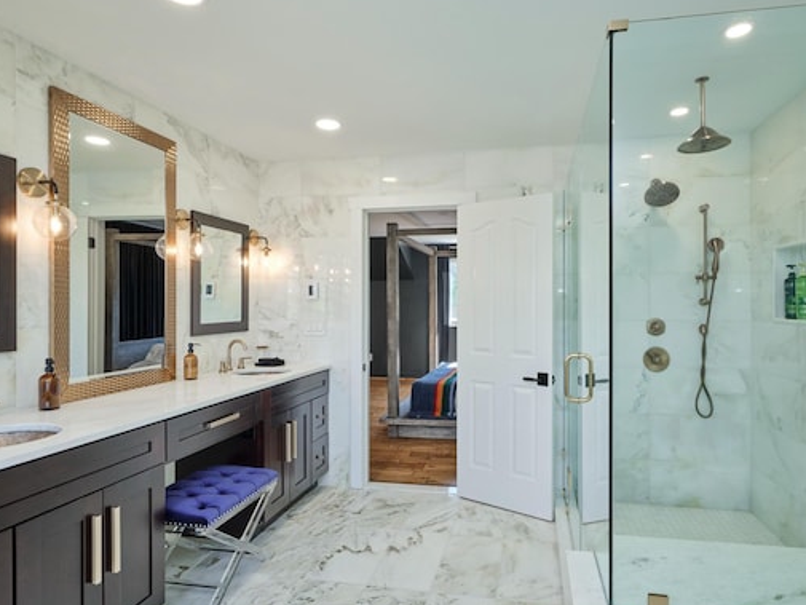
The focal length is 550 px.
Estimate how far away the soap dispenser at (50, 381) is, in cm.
225.0
